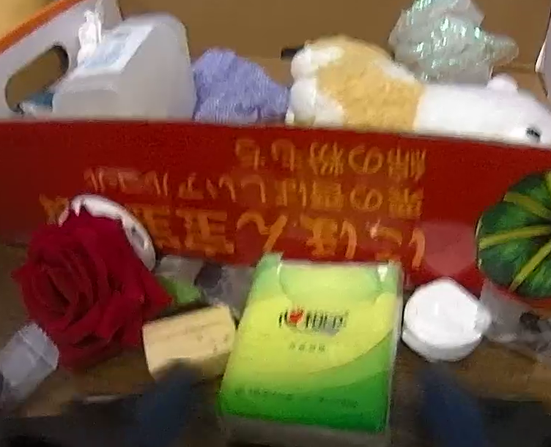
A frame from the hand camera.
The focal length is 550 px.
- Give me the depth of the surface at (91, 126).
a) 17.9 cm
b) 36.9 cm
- a) 17.9 cm
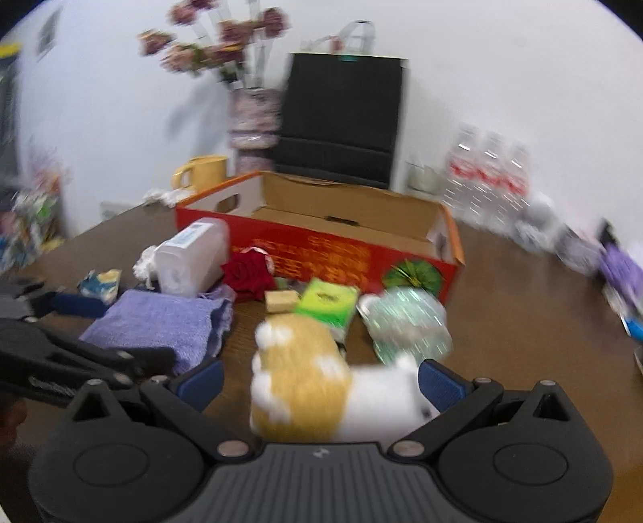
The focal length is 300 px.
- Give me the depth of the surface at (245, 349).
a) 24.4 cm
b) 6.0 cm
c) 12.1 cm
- a) 24.4 cm
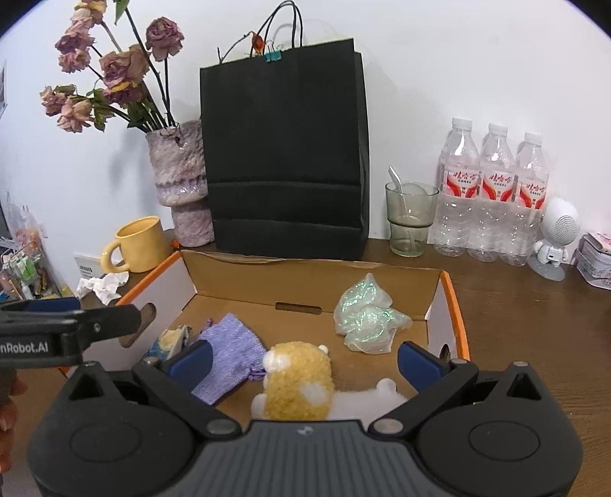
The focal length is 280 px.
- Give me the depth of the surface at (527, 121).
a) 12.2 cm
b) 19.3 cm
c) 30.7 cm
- c) 30.7 cm
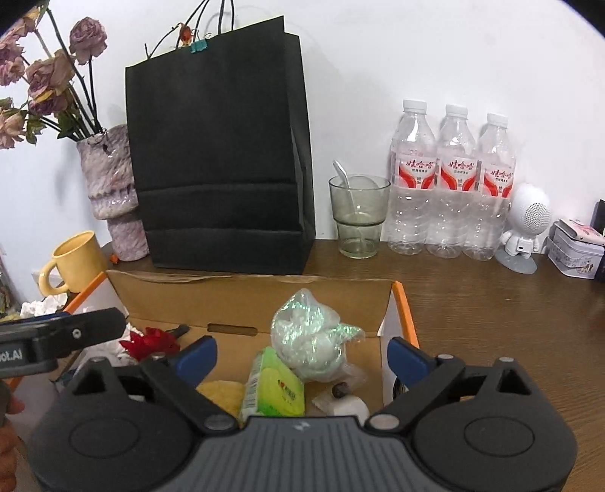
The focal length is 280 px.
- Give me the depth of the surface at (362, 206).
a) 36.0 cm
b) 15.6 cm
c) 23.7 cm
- a) 36.0 cm
